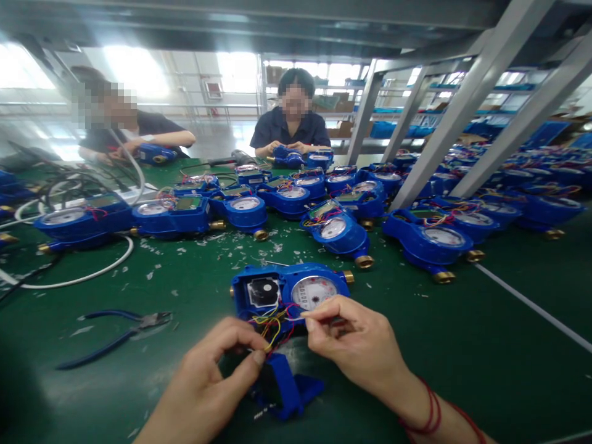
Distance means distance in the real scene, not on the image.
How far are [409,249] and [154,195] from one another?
72.0cm

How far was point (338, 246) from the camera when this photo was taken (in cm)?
34.6

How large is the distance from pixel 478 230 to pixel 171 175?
968 mm

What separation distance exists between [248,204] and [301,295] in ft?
0.892

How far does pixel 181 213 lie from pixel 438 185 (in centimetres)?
67.4

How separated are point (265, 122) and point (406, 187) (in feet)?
3.128

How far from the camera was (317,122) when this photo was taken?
1.080m

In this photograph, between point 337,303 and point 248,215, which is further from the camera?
point 248,215

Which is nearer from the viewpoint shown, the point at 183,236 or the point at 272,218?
the point at 183,236

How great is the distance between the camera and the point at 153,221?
36.6cm

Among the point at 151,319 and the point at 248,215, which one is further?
the point at 248,215

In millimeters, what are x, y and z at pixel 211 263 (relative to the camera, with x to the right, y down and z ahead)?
(-169, 112, 378)

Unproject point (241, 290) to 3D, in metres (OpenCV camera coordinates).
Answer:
(-0.070, 0.118, 0.244)

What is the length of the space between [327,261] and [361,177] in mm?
404

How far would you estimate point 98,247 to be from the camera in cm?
40.4

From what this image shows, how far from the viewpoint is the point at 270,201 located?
0.476 meters

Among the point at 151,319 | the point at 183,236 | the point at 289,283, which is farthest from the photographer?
the point at 183,236

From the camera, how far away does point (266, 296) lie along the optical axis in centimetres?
25.5

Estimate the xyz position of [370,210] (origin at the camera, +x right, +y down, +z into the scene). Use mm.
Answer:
(172, -36, 450)

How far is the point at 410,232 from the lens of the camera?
0.364m

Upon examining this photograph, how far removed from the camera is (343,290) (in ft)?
0.804

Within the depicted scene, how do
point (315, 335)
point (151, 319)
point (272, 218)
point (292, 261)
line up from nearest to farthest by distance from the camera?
point (315, 335) < point (151, 319) < point (292, 261) < point (272, 218)

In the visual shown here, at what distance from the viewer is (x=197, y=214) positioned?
37.3cm
